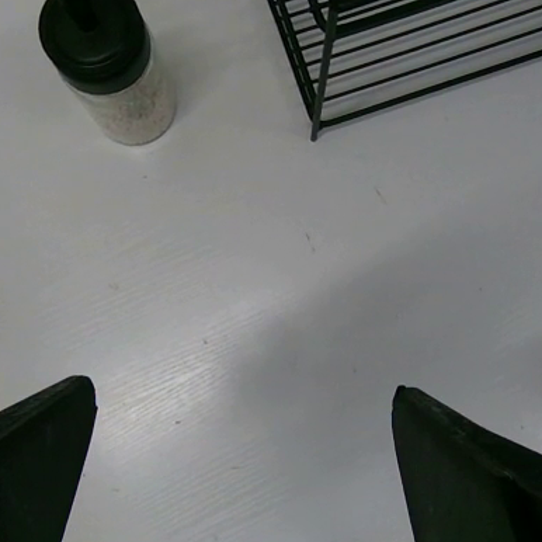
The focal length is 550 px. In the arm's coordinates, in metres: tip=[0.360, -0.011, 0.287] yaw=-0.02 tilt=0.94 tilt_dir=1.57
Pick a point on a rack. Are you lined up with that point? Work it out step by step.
Rack: pixel (369, 52)
Spot straight below the gripper: (266, 375)
Gap right in the picture ≈ 0.078 m
Gap up in the picture ≈ 0.249 m
Picture right, in the arm's axes = (cos(yaw), sin(yaw)) = (cos(-0.02), sin(-0.02)) = (1.000, -0.020)
Picture up, in the arm's axes = (-sin(yaw), cos(yaw)) = (0.020, 1.000)
Move = gap right × picture right + gap up × picture up = 0.078 × (1.000, -0.020) + 0.249 × (0.020, 1.000) = (0.083, 0.247) m
Goal = tip + move = (0.360, -0.011) + (0.083, 0.247) = (0.443, 0.236) m
Length of the move = √(0.083² + 0.247²) = 0.261 m
Lined up (within 0.02 m)? 0.261 ≥ 0.02, so no
